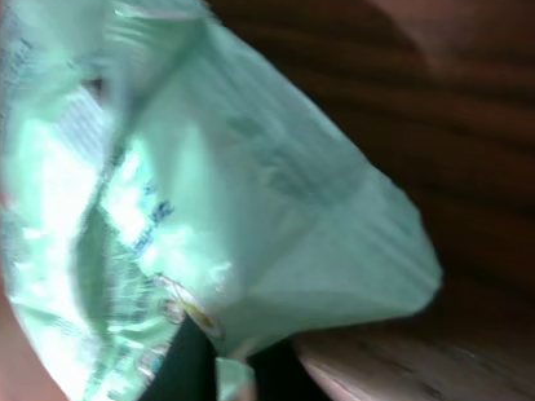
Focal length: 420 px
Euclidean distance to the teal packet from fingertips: 39 mm
